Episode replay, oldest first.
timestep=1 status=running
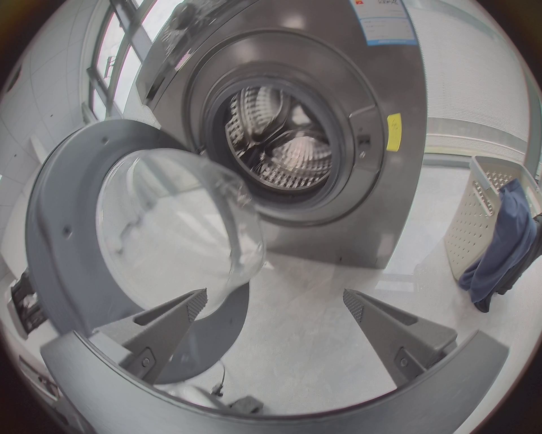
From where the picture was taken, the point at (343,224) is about 35 centimetres away.
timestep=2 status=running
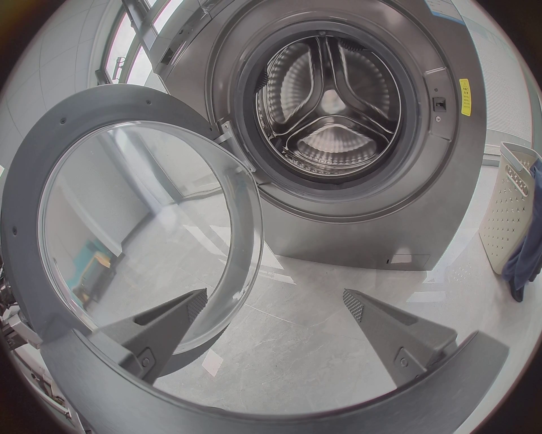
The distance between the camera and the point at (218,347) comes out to 42 centimetres.
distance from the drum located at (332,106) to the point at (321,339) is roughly 72 centimetres
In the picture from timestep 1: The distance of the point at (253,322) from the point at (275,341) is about 12 centimetres.
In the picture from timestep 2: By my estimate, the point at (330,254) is 45 centimetres from the camera.
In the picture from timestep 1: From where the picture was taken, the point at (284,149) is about 59 centimetres away.
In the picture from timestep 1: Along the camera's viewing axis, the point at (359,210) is 29 centimetres out.
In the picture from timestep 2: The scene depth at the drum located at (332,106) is 38 centimetres.
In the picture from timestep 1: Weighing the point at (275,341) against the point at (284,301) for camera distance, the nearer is the point at (275,341).
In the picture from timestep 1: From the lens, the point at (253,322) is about 51 centimetres away.
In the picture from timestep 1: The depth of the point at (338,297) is 46 centimetres.
